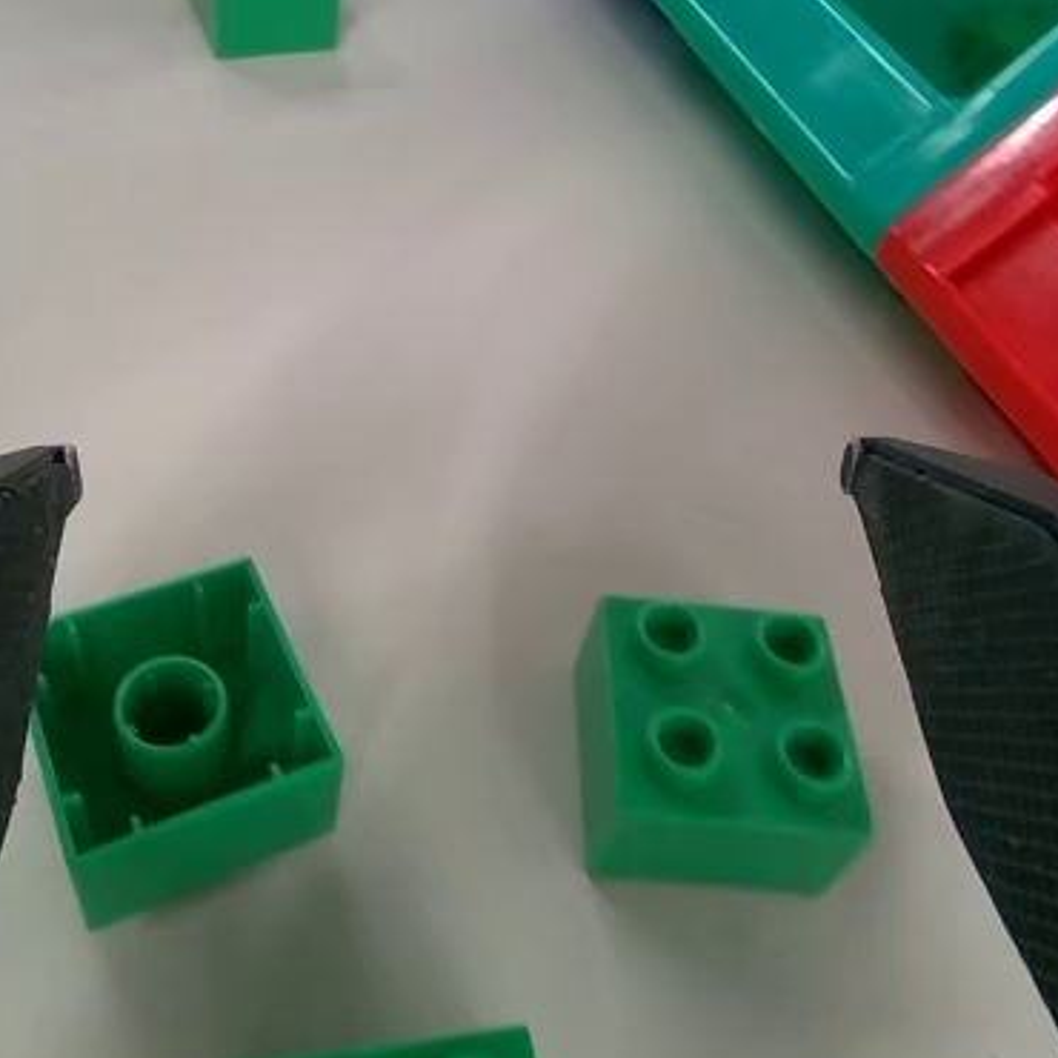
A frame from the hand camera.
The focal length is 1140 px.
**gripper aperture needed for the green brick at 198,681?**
3.0 cm.

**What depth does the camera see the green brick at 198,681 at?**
13.1 cm.

